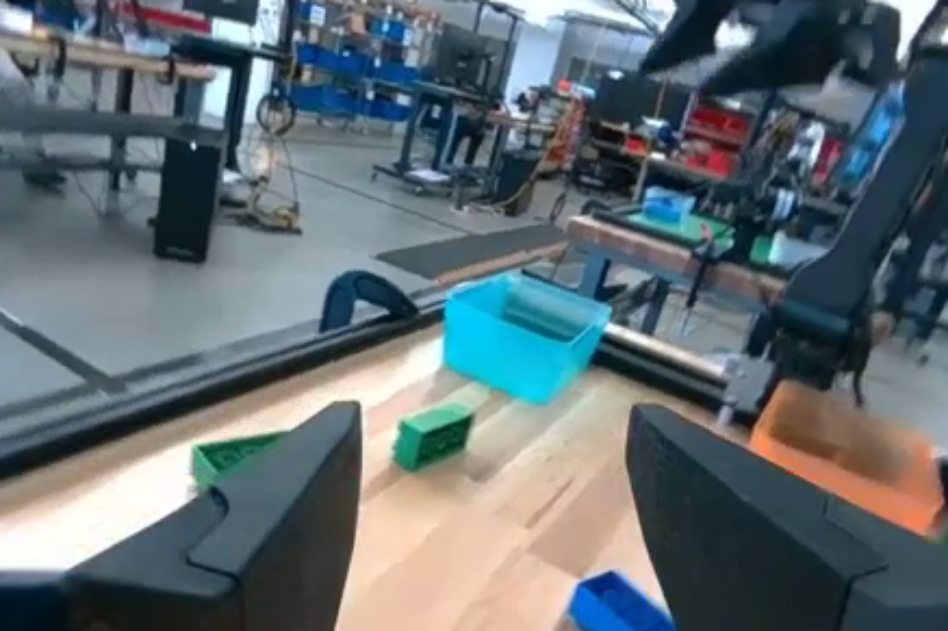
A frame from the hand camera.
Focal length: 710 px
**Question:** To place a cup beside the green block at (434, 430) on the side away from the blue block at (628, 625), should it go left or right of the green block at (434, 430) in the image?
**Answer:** left

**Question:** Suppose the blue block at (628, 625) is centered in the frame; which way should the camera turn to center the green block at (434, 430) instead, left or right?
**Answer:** left

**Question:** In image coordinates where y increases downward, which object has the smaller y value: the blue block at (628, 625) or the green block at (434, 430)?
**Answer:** the green block

